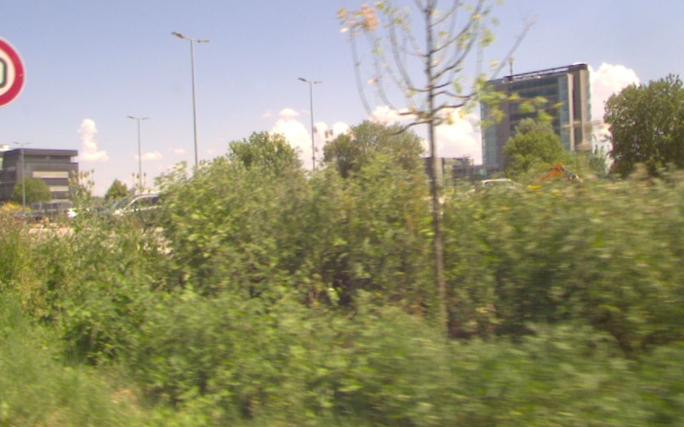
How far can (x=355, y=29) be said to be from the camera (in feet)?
19.9

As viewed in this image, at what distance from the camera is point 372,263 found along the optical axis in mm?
7292

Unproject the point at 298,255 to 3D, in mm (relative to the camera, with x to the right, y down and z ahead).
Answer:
(-456, 413, 7344)

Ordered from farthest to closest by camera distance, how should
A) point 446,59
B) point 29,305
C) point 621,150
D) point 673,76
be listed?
point 621,150
point 673,76
point 29,305
point 446,59

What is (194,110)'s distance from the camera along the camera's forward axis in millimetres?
39535

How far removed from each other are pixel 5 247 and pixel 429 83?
237 inches

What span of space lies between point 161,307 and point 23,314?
2.08 metres

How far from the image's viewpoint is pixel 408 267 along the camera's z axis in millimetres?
7498

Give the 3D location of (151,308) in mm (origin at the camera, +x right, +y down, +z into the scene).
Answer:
(-1649, 791, 6127)

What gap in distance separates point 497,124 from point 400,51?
5.77 ft

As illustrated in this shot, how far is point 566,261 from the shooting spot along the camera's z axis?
15.7 feet

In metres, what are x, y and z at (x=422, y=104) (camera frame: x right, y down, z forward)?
(0.70, -0.92, 6.17)

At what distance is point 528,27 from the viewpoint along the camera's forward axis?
6509mm

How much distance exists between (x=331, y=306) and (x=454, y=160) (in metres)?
2.82

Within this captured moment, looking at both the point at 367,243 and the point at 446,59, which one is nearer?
the point at 446,59

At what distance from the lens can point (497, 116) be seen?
7.25 meters

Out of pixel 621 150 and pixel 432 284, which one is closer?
pixel 432 284

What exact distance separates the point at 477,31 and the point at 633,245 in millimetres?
2410

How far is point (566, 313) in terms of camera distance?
4.61 meters

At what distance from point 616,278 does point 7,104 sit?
477 centimetres

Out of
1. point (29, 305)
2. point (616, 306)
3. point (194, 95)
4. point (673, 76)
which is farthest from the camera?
point (673, 76)

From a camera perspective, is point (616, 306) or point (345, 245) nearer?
point (616, 306)

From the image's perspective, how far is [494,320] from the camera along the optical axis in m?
5.60
